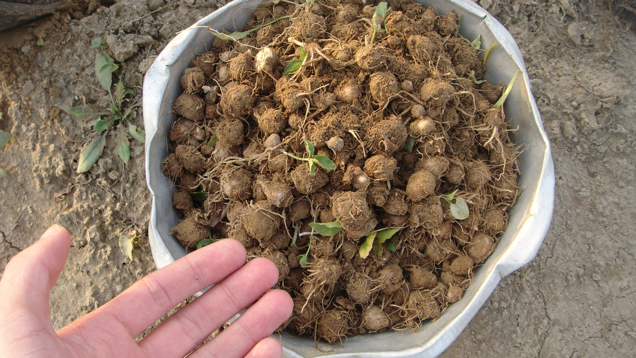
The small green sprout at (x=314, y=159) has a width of 2.1 centimeters.
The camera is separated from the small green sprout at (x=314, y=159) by 29.7 centimeters.
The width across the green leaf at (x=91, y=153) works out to 1.6 centimeters.
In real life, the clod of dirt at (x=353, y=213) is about 3.3 centimeters long.
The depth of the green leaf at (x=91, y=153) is 40.1 centimeters.
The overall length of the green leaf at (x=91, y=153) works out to 4.5 centimeters.
